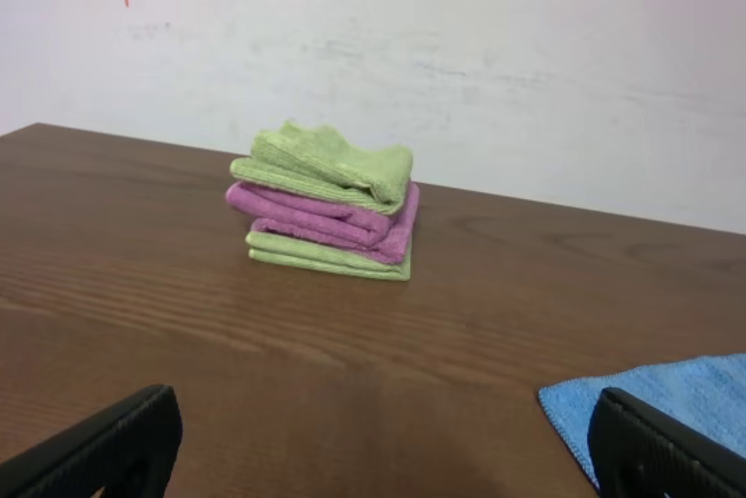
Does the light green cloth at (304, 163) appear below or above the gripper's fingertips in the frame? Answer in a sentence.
The light green cloth at (304, 163) appears above the gripper's fingertips in the frame.
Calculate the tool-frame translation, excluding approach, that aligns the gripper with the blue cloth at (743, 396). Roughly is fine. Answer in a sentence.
The sideways and vertical offset from the gripper's axis to the blue cloth at (743, 396) is 28 centimetres right and 18 centimetres down.
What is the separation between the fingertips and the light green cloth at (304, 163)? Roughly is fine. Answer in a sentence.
From the fingertips, the distance to the light green cloth at (304, 163) comes to 32 centimetres.
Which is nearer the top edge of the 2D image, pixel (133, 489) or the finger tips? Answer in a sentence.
The finger tips are closer to the top edge than pixel (133, 489).
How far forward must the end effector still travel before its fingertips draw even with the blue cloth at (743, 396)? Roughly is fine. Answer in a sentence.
The along-axis distance from the fingertips to the blue cloth at (743, 396) works out to 19 centimetres.
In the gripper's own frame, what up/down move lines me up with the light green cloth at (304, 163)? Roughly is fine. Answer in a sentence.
The TCP, moving up or down in the end effector's frame to center on the light green cloth at (304, 163), needs to go 3 centimetres down.
